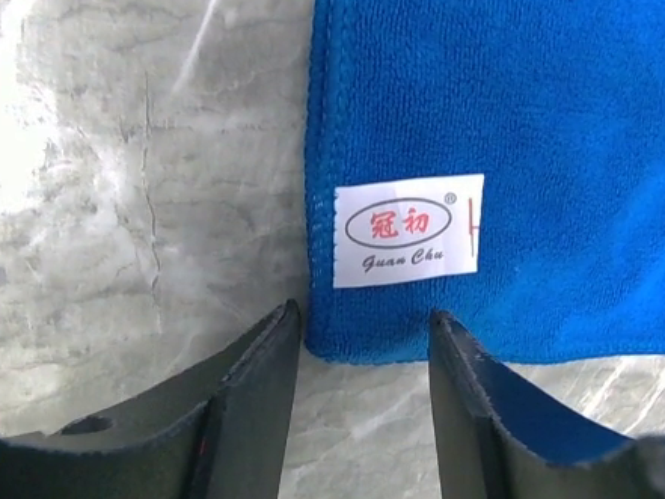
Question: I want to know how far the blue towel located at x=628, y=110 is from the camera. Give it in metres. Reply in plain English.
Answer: Maybe 0.152 m.

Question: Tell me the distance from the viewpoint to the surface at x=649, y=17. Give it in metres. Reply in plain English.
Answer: I'd estimate 0.144 m.

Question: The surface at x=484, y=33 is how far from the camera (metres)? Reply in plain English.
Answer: Looks like 0.134 m.

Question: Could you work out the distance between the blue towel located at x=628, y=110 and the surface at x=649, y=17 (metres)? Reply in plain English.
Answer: ~0.024 m

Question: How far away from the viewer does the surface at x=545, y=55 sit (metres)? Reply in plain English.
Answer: About 0.140 m from the camera.

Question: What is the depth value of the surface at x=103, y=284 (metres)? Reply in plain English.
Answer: The depth is 0.137 m.

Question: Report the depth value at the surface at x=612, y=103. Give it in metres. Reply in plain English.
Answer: Around 0.150 m.

